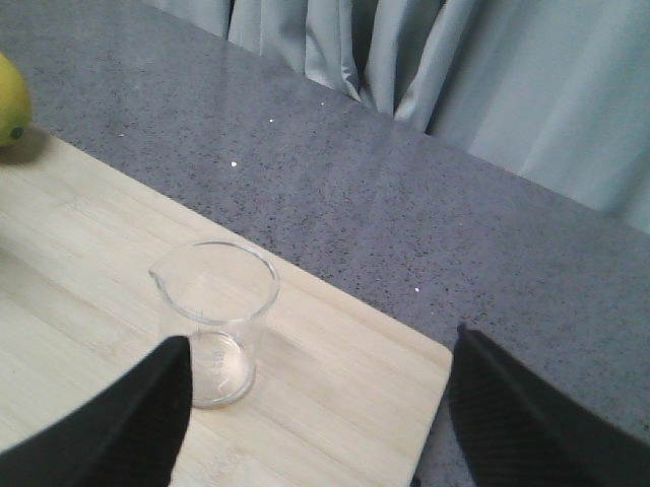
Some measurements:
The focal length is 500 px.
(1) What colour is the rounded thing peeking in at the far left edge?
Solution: Yellow, slightly greenish
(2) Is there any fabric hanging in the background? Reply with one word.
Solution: Yes
(3) What's the distance between the lemon located at x=13, y=100 and the spot at pixel x=308, y=394? Answer in millimetres.
Solution: 254 mm
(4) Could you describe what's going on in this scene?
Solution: A small, empty clear beaker with a pouring spout stands on a light wooden board, which rests on a dark speckled surface. A rounded yellow object is partly visible at the left edge, and pale grey fabric hangs in the background. Two dark, blurry gripper fingers reach in from the bottom of the view.
